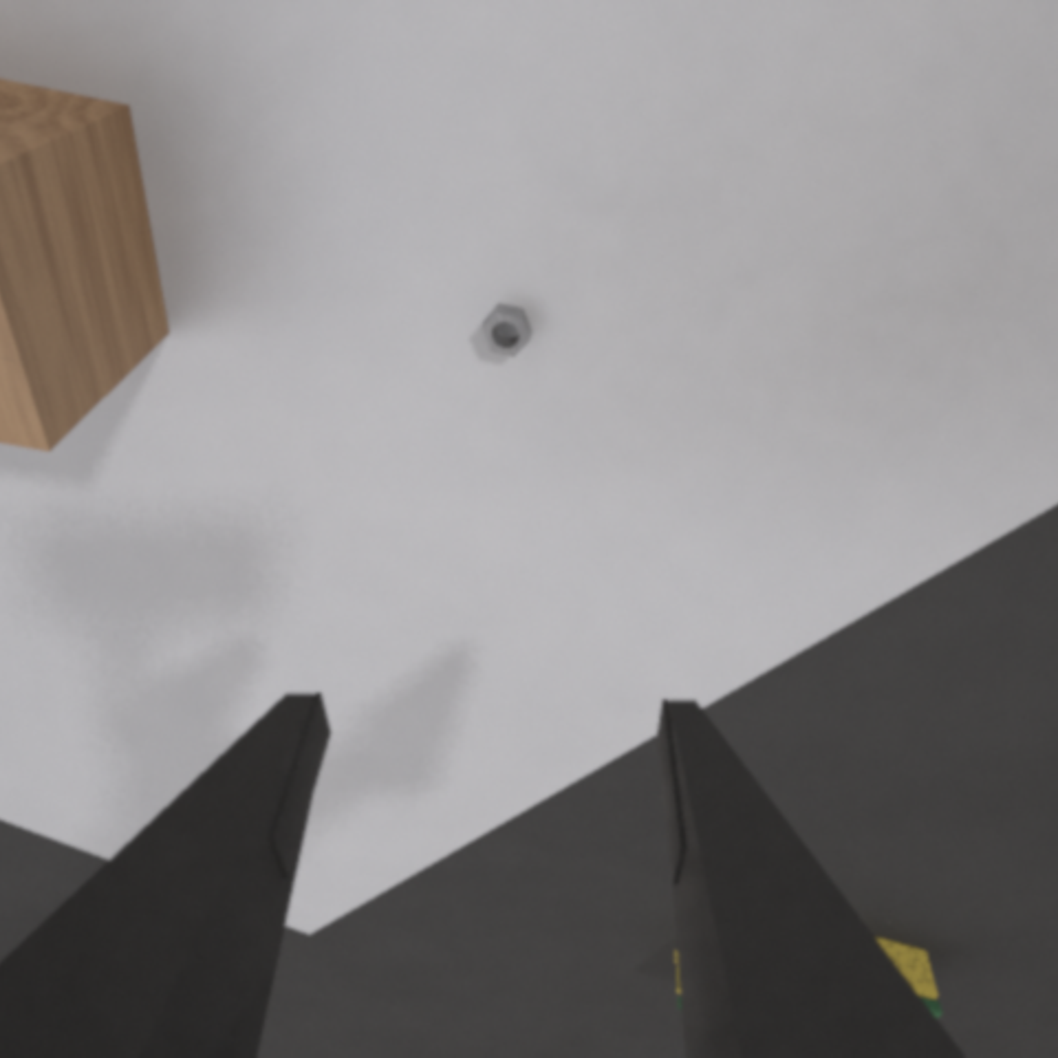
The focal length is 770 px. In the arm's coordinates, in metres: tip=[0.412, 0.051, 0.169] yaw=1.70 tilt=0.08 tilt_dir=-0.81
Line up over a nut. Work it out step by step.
Nut: at (505, 342)
Going straight down, the gripper lands at: (537, 454)
Offset right in the picture ≈ -0.007 m
Offset up in the picture ≈ 0.031 m
Picture right, in the arm's axes = (cos(yaw), sin(yaw)) = (cos(1.70), sin(1.70)) = (-0.129, 0.992)
Picture up, in the arm's axes = (-sin(yaw), cos(yaw)) = (-0.992, -0.129)
Move = offset right × picture right + offset up × picture up = -0.007 × (-0.129, 0.992) + 0.031 × (-0.992, -0.129) = (-0.030, -0.011) m
Goal = tip + move = (0.412, 0.051) + (-0.030, -0.011) = (0.382, 0.040) m
Distance to move = √((-0.030)² + (-0.011)²) = 0.032 m
Lined up already (within 0.02 m)? 0.032 ≥ 0.02, so no
